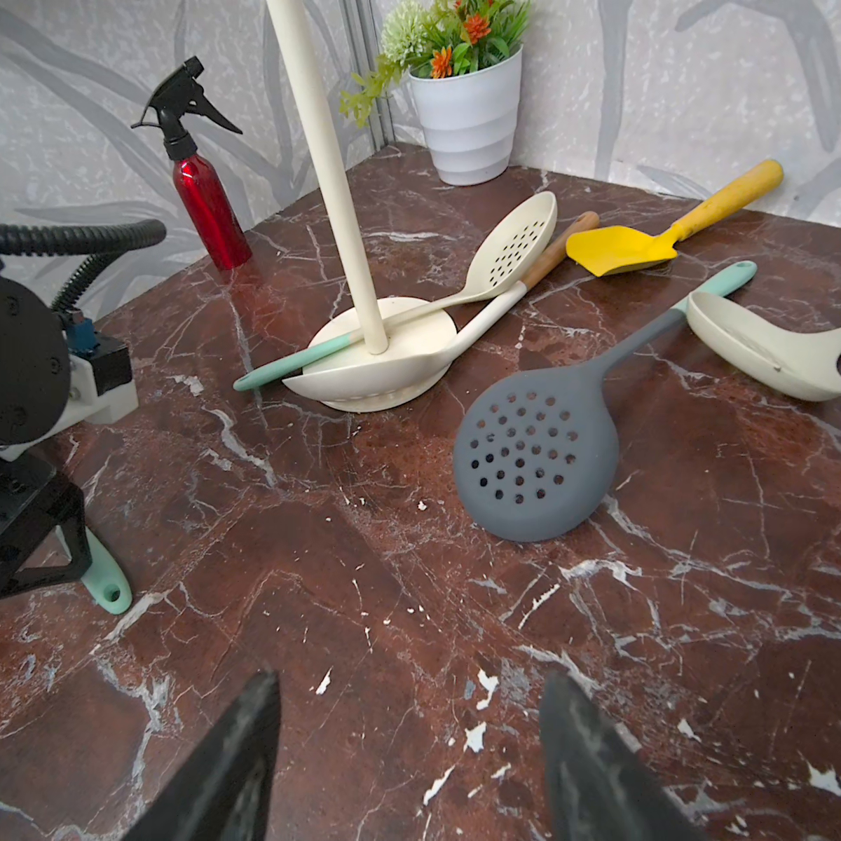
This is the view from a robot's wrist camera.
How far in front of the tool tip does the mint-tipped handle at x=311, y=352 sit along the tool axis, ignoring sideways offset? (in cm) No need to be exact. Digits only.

34

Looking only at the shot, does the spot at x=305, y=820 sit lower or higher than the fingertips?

lower

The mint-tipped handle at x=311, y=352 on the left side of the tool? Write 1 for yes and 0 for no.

1

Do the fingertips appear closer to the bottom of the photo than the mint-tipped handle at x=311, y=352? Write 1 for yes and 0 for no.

1

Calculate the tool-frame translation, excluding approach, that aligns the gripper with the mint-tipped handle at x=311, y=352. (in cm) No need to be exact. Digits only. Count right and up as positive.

-9, -5

